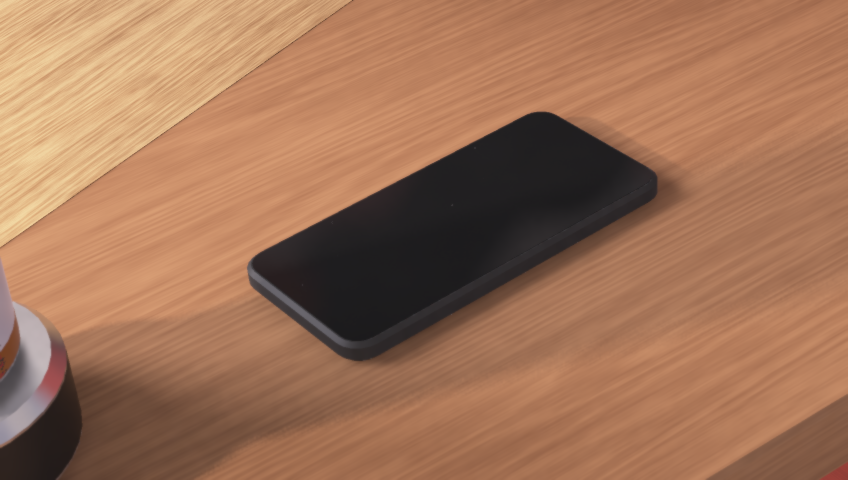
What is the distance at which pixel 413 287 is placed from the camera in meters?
0.647

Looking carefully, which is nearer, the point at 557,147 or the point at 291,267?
the point at 291,267

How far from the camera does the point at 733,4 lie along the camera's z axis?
31.39 inches

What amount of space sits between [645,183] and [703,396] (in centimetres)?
10.7

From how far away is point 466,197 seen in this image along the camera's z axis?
687 mm

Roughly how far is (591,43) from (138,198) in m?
0.196

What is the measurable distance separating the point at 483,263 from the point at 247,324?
3.25 inches

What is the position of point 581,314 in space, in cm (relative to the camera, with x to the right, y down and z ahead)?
(5.2, 2.5, 64.2)

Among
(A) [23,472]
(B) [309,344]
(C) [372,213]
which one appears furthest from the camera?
(C) [372,213]

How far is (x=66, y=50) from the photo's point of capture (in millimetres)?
809

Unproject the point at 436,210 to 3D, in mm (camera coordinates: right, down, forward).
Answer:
(4, -10, 682)

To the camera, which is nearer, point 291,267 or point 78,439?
point 78,439

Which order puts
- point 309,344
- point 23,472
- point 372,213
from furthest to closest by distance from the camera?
point 372,213
point 309,344
point 23,472

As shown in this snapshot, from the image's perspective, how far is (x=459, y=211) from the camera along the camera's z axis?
68.0cm

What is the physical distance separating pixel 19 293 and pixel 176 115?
0.386 feet

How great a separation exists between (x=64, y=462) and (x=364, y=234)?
0.459 feet

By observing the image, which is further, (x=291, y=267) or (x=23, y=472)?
(x=291, y=267)

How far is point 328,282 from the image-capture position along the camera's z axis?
65.3 centimetres

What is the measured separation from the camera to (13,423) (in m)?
0.569

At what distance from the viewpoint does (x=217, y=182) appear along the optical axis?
72.2 cm

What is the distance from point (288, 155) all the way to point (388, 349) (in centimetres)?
12.8

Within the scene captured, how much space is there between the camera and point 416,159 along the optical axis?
0.724 metres

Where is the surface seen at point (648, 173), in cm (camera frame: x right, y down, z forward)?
(8.0, -2.4, 69.0)
